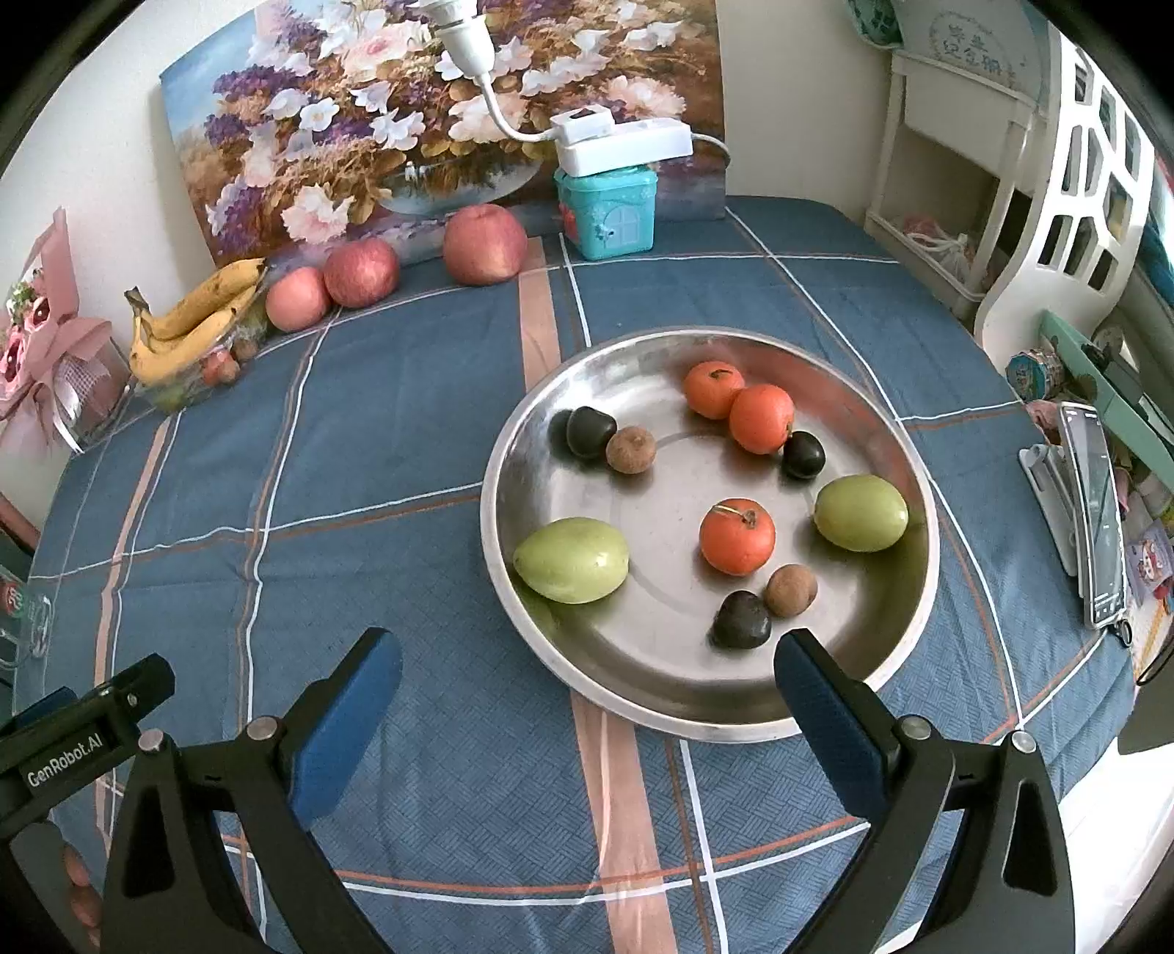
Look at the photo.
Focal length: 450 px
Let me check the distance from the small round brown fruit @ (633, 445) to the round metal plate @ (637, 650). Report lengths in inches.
Just about 4.0 in.
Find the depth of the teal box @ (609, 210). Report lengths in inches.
Around 12.8 in.
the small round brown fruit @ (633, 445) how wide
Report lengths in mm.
I'd estimate 25 mm.
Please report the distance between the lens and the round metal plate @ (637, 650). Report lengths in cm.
Looks like 19.4 cm.
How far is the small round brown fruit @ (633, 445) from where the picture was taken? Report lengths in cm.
About 22.8 cm.
